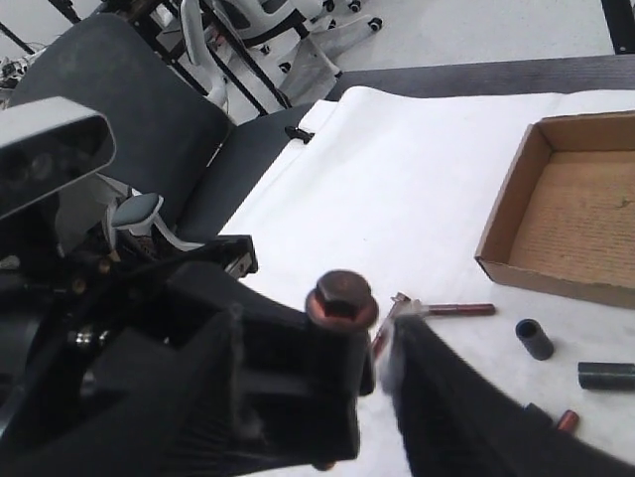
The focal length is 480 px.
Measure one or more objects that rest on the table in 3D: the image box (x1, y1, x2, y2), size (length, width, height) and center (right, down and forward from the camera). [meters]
black cylinder: [515, 319, 555, 361], [0.017, 0.016, 0.034], [0.159, 0.075, 0.359] m

